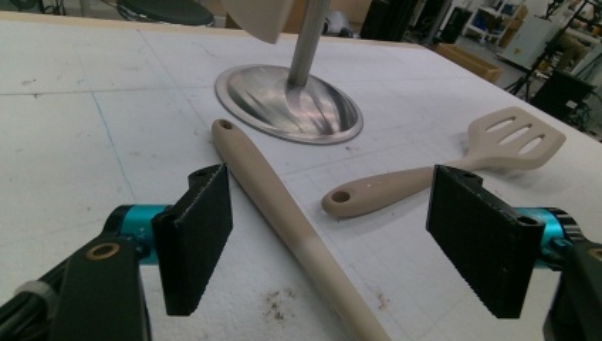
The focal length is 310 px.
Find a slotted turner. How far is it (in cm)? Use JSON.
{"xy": [514, 141], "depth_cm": 31.5}
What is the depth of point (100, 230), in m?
0.148
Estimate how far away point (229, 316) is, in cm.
13.5
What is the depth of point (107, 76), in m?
0.251
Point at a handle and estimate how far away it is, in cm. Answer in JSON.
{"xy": [256, 175], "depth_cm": 18.6}
